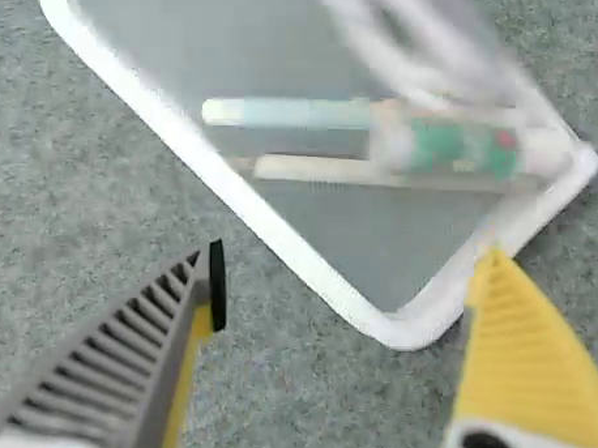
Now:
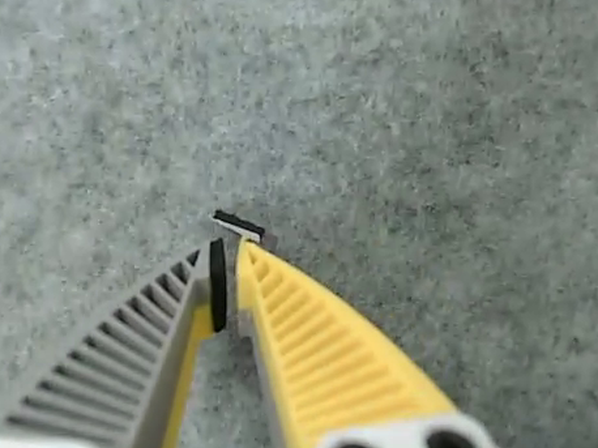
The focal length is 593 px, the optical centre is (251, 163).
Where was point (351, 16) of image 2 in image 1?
[217, 414]
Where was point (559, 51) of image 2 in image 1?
[336, 397]
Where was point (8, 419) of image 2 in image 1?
on the gripper
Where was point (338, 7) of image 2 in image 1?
[208, 411]
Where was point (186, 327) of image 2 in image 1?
on the gripper
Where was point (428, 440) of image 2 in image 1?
on the gripper
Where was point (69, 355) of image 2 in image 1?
on the gripper
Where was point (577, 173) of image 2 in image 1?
out of view
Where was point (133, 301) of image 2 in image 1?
on the gripper
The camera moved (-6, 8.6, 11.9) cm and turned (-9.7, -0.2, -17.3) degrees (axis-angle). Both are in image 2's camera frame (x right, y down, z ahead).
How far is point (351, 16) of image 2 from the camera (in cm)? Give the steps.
Match in image 1: (217, 414)
Lens distortion: small
Corrected for the turn = (217, 414) rotated by (9.7, 0.2, 17.3) degrees = (166, 284)
Shift in y = 284 − 16 = 268 px
Pixels from centre = 284 − 163 = 121 px
Depth = (focal length × move down − pixels from centre × move ahead) ÷ shift = (593 × 8.6 − 121 × 11.9) ÷ 268 = (5099.8 − 1439.9) ÷ 268 = 3659.9 ÷ 268 = 13.7 cm
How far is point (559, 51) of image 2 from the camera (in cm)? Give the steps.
Match in image 1: (336, 397)
Lens distortion: small
Corrected for the turn = (336, 397) rotated by (9.7, 0.2, 17.3) degrees = (279, 303)
Shift in x = 279 − 559 = -280 px
Pixels from centre = 279 − 251 = 28 px
Depth = (focal length × move right − pixels from centre × move ahead) ÷ shift = (593 × (-6) − 28 × 11.9) ÷ (-280) = (-3558 − 333.2) ÷ (-280) = -3891.2 ÷ (-280) = 13.9 cm
